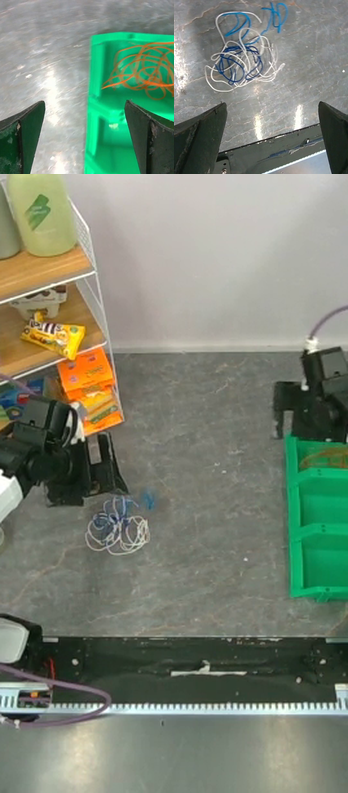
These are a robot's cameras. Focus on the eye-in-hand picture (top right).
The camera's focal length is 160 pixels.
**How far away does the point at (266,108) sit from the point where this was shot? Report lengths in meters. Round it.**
~0.35 m

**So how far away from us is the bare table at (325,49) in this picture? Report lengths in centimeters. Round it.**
~33 cm

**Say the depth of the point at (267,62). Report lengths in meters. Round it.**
~0.30 m

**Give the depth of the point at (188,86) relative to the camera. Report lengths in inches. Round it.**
~11 in

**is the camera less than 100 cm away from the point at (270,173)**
Yep

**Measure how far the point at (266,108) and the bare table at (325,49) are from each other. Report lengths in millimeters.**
~180 mm

